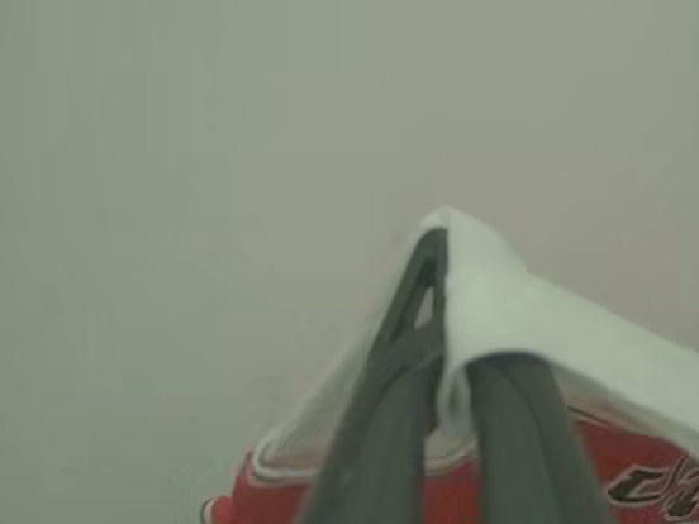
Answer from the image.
How much distance separates the camera from the point at (345,218)?
[a] 7.5 in
[b] 16.2 in
[c] 3.4 in
[d] 1.6 in
[b]
I'd like the distance from the camera to the point at (256,217).
[a] 16.0 in
[b] 23.7 in
[a]
Please give distance of the point at (286,200) from the point at (25,257).
[a] 3.4 in
[b] 10.8 in
[c] 1.9 in
[d] 6.1 in
[d]
Could you check if the point at (219,255) is closer to the camera than 26 in?
[a] Yes
[b] No
[a]
